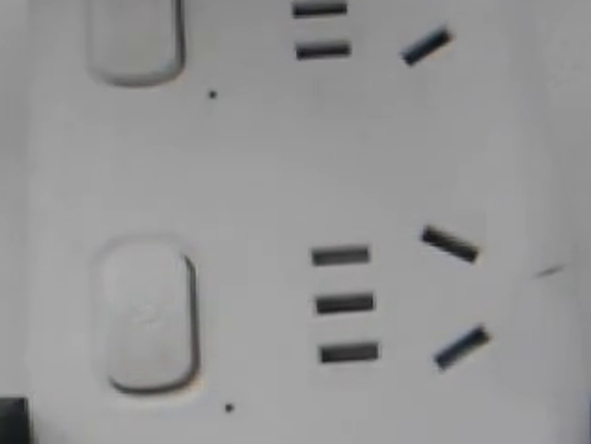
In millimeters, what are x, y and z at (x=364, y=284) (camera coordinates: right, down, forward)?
(9, 8, 114)

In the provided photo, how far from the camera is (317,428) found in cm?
10.9

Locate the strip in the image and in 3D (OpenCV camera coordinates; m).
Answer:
(308, 415), at (0.002, 0.023, 0.109)

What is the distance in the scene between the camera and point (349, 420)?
10.9 cm

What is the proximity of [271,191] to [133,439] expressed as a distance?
0.116ft

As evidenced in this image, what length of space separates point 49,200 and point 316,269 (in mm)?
36

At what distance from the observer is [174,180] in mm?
120

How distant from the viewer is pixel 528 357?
111 mm

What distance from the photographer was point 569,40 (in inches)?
6.19

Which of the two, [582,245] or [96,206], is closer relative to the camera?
[96,206]

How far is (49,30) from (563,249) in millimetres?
75

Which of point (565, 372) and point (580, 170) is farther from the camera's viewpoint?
point (580, 170)

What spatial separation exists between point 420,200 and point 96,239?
0.042 m

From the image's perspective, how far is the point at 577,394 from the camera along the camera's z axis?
11.1 cm

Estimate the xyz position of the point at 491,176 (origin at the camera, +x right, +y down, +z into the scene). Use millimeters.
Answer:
(25, -6, 119)

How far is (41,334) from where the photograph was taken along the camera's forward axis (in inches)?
4.48

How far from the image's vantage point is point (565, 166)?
0.494 ft
